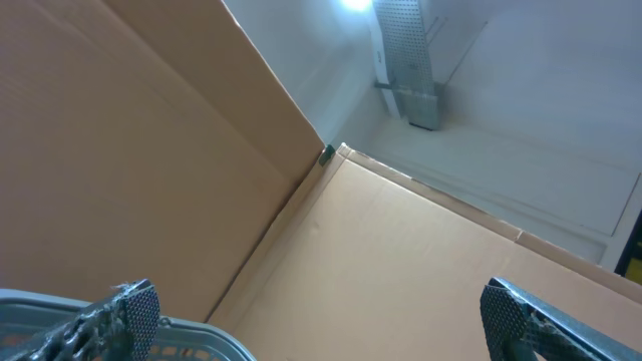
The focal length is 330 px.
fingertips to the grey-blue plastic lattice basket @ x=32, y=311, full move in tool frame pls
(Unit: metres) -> 0.328 m to the left, then 0.221 m down, then 0.192 m forward
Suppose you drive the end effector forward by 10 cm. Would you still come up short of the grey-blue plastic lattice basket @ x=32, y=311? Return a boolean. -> True
